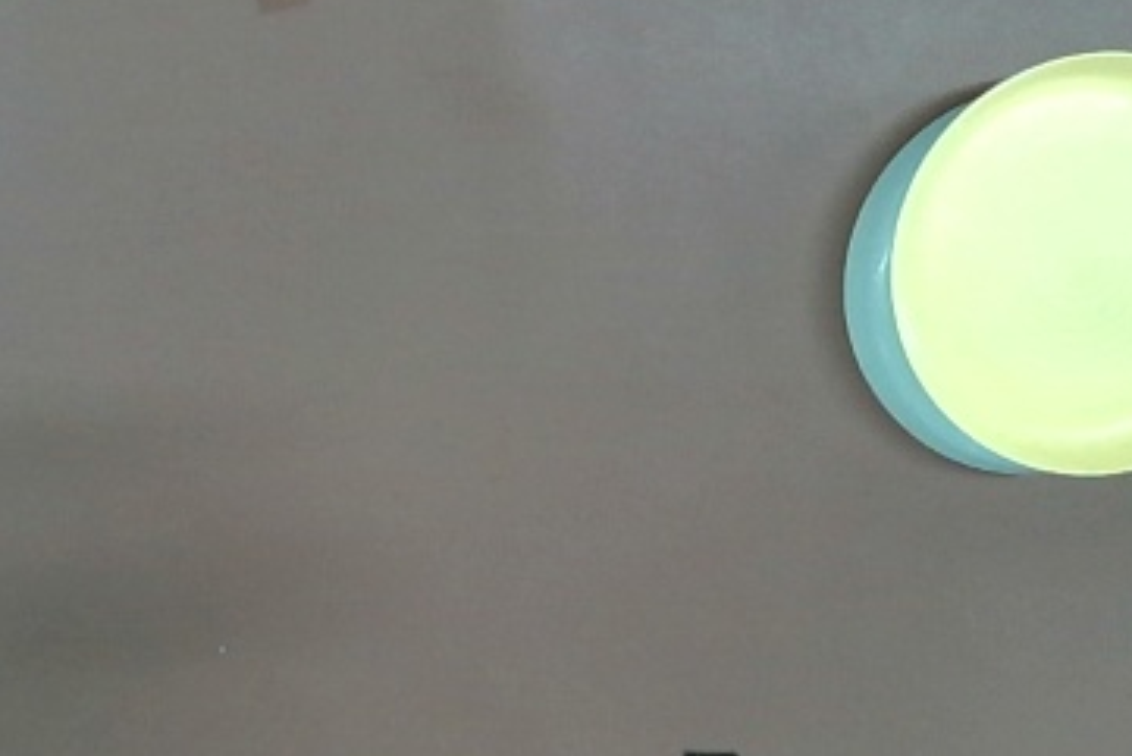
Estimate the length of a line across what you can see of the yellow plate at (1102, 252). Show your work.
Real size ≈ 18.2 cm
Edges: (1100, 54), (1100, 472)
Size in pixels = 472 - 54 = 418 px
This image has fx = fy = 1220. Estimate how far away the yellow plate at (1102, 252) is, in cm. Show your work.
Depth = focal length * real size / size in pixels = 1220 * 18.2 / 418 = 53.1 cm
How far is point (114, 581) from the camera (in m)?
0.582
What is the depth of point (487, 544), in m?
0.578
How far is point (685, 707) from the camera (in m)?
0.586
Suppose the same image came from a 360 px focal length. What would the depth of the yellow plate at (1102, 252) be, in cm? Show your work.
Depth = focal length * real size / size in pixels = 360 * 18.2 / 418 = 15.7 cm
